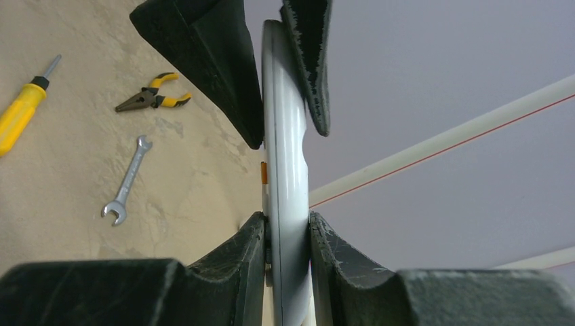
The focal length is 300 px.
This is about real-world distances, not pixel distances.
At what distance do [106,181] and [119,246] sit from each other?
2.90 inches

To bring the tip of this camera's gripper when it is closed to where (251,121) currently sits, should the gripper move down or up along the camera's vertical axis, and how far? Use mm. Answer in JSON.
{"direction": "up", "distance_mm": 49}

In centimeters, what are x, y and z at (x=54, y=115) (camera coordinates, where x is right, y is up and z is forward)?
(-24.7, 5.3, 30.2)

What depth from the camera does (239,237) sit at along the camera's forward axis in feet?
0.340

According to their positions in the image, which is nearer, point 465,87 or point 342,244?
point 342,244

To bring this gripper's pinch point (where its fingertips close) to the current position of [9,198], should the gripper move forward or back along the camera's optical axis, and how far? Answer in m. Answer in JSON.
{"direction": "forward", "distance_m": 0.092}

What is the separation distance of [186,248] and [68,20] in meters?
0.327

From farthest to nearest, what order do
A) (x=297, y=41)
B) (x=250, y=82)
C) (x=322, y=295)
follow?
(x=250, y=82) → (x=297, y=41) → (x=322, y=295)

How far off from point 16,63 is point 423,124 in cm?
63.6

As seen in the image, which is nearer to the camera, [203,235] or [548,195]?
[203,235]

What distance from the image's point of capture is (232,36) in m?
0.138

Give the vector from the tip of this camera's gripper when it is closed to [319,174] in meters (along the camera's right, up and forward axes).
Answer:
(0.063, 0.009, 0.548)

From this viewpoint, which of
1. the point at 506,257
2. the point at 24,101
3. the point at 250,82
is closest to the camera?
the point at 250,82

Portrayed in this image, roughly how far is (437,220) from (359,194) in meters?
0.167

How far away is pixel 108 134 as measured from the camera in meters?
0.351

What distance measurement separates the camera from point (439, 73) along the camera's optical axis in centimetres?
59.0

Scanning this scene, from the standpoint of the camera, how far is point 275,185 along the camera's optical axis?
0.418 ft

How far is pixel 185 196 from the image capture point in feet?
1.372

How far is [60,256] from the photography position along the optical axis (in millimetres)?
253

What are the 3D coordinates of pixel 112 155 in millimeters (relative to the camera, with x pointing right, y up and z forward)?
(-211, 13, 341)

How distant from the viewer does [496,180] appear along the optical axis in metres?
0.567

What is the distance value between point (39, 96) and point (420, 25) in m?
0.630

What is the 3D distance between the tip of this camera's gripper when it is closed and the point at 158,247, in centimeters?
25.8

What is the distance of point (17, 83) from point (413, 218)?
2.165 ft

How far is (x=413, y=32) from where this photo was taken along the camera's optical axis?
1.962 ft

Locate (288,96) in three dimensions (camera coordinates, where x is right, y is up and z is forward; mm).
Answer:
(-2, 30, 124)

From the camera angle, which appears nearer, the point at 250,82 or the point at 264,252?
the point at 264,252
